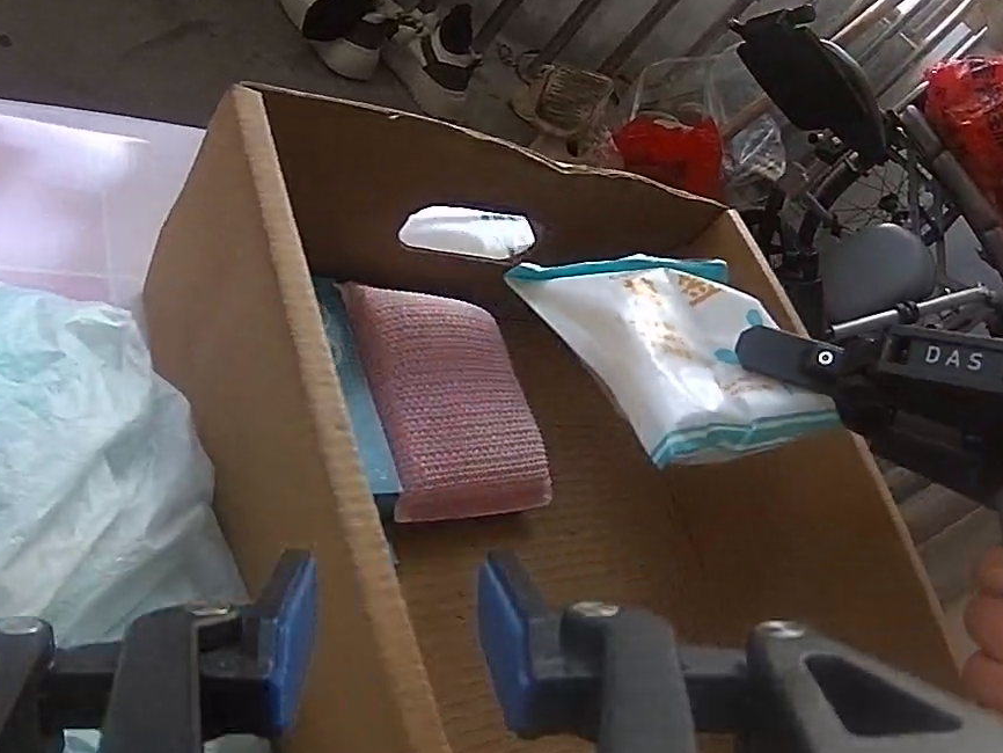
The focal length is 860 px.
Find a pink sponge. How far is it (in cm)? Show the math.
Pixel: (446, 390)
Edge pixels: (426, 294), (477, 515)
Apparent span = sqrt((477 - 426)**2 + (515 - 294)**2) = 227 px
True span ~ 9.9 cm
Depth = focal length * true span / apparent span = 860 * 9.9 / 227 = 37.5 cm
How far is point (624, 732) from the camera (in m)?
0.073
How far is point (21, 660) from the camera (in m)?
0.085
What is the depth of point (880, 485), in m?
0.354
